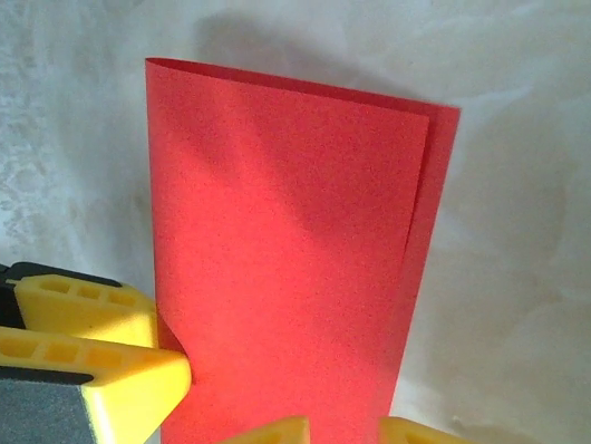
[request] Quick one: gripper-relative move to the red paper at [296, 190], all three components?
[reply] 0.5 inches to the left, 1.8 inches up, 1.3 inches forward
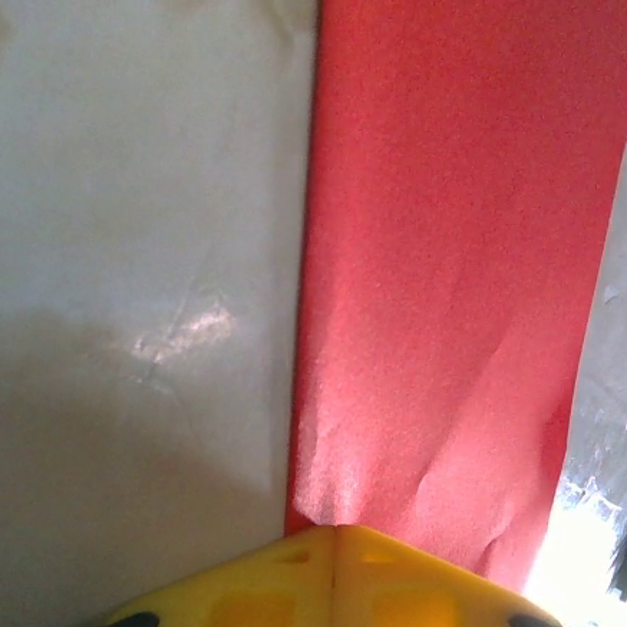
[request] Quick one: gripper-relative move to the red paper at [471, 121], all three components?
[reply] 0.8 inches to the right, 2.6 inches up, 0.8 inches forward
